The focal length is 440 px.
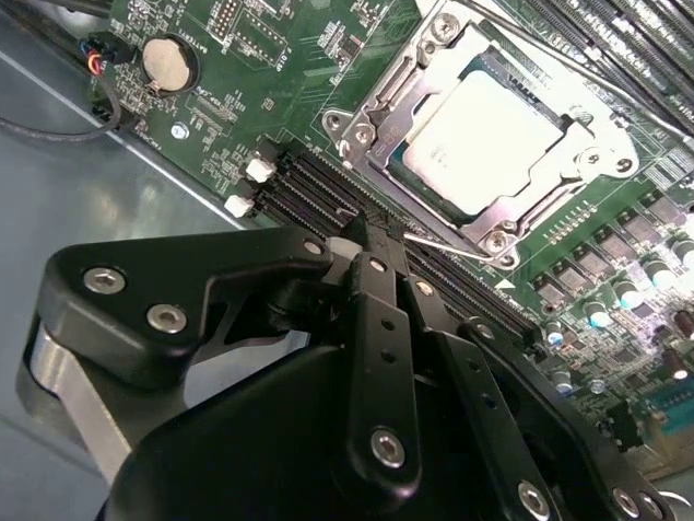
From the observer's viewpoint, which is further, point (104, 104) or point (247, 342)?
point (104, 104)

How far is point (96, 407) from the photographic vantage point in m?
0.064

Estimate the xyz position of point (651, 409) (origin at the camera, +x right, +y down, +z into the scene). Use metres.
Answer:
(0.148, 0.072, 0.209)

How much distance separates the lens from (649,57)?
13.8 cm

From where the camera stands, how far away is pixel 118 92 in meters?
0.186

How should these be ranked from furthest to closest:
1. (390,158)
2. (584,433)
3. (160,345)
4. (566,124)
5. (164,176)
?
1. (164,176)
2. (390,158)
3. (566,124)
4. (584,433)
5. (160,345)

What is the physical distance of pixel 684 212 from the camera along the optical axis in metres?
0.162

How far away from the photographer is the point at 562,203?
16.5 centimetres

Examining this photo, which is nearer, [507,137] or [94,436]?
[94,436]

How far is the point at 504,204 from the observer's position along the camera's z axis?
16.8cm

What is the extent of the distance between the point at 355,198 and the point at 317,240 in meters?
0.074

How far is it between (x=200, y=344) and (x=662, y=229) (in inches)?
6.89

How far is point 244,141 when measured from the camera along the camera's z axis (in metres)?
0.185

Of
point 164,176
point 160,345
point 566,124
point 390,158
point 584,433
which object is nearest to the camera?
point 160,345

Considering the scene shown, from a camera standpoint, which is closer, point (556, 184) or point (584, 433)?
point (584, 433)

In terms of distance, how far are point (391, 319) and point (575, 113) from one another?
0.110 meters

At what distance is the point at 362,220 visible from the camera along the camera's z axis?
0.149 meters

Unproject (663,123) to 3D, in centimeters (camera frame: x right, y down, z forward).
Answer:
(10.9, -4.7, 14.7)

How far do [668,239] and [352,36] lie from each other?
0.143 m

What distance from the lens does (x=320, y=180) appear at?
183mm

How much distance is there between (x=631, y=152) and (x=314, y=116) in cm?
11.8

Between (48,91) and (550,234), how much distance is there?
221mm

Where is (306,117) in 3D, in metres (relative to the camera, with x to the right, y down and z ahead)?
(-0.016, -0.057, 0.174)
